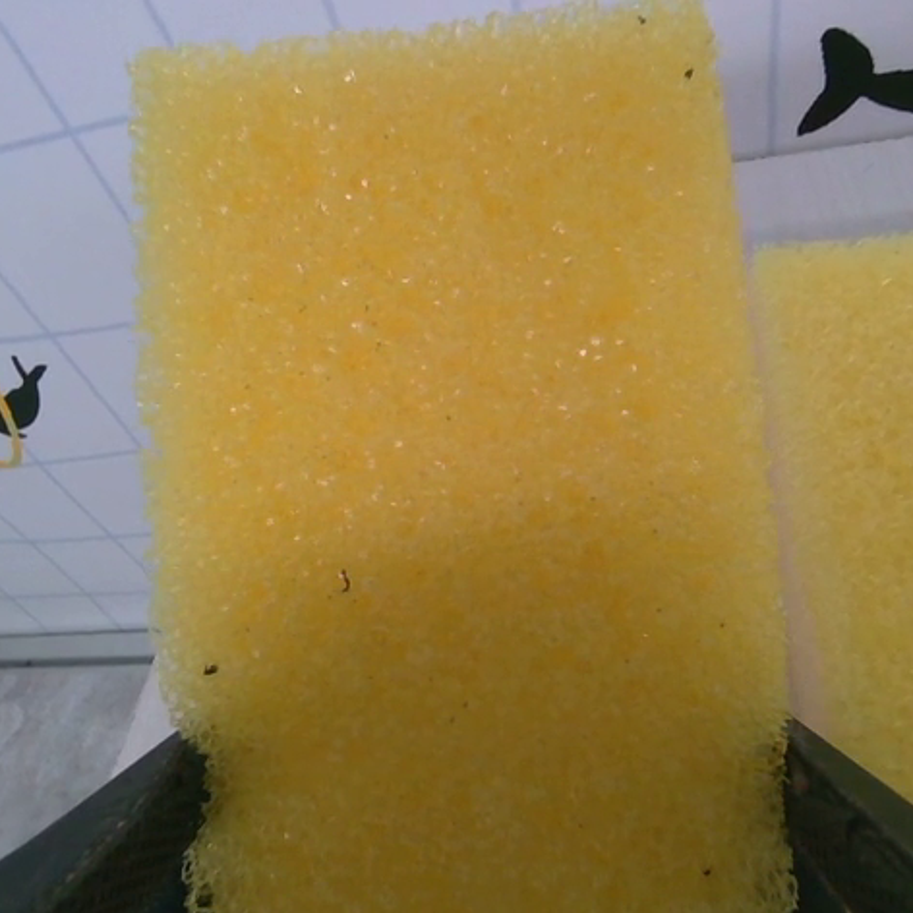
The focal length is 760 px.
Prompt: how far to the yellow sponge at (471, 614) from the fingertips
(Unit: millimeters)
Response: 25

